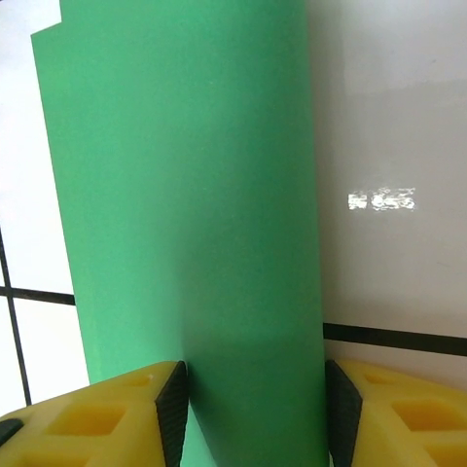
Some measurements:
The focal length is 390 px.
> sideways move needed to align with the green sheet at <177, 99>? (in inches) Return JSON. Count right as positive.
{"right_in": -0.7}
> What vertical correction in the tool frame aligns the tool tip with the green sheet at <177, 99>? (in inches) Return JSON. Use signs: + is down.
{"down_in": -2.5}
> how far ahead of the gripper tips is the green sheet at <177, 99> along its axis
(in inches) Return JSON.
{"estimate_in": 0.6}
